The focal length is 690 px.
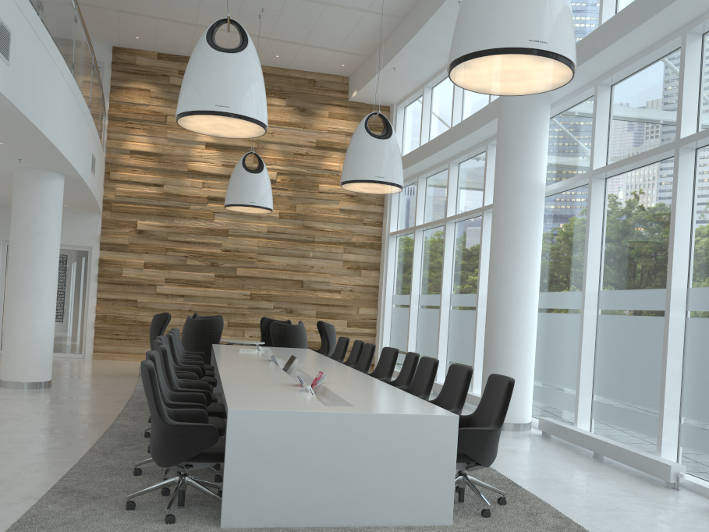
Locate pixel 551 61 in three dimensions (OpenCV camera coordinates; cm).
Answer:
(128, -133, 457)

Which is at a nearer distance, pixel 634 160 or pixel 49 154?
pixel 634 160

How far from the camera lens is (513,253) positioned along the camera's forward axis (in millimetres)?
8693

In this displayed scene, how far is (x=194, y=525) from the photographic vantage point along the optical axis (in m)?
4.16

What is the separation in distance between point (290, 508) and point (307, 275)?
37.7 ft

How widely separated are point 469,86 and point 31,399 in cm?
688

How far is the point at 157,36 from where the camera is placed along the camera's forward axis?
14.4 metres

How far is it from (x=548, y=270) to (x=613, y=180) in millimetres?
1727

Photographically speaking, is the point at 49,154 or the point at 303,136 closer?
the point at 49,154

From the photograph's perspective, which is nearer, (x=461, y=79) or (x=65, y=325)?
(x=461, y=79)

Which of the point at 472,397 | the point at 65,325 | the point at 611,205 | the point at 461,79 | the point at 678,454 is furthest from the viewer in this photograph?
the point at 65,325

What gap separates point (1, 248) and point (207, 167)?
460cm

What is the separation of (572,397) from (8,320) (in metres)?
7.71

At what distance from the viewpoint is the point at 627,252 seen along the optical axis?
7.55 meters

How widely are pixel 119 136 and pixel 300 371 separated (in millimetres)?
9967

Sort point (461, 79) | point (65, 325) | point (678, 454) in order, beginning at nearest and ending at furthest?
1. point (461, 79)
2. point (678, 454)
3. point (65, 325)

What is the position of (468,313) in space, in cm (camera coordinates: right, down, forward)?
(196, 81, 1185)

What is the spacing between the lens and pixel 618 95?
26.4ft

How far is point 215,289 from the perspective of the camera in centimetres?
1528

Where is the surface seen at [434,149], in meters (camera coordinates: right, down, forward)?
(1.44, -2.09, 12.60)

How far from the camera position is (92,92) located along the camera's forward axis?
11.4 meters

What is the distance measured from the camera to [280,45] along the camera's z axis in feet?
47.5

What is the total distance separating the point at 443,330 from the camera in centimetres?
1263
